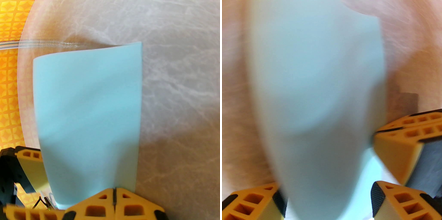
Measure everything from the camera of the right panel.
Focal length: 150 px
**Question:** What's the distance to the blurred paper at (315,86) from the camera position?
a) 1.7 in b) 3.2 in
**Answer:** b

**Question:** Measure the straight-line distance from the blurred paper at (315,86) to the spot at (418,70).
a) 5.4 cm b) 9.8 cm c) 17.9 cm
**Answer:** b

